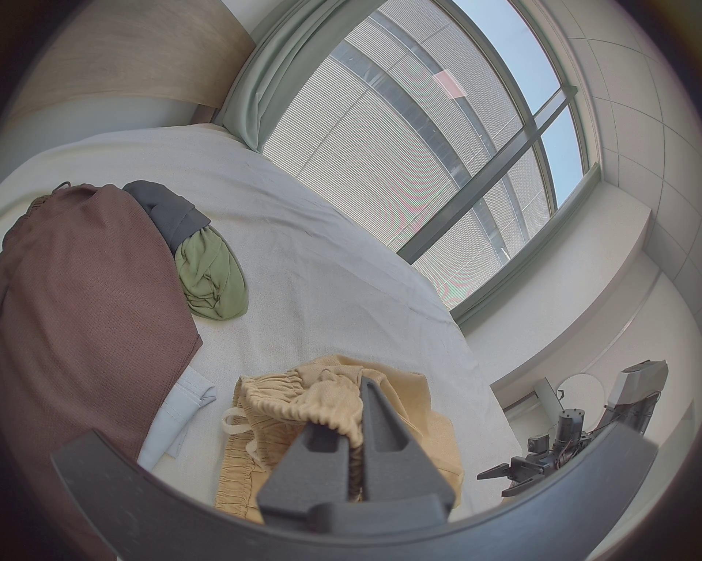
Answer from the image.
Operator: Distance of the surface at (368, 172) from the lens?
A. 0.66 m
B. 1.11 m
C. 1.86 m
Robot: B.
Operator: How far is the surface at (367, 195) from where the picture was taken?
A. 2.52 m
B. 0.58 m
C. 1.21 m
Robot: C.
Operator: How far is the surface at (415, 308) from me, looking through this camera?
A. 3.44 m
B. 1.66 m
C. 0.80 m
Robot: C.
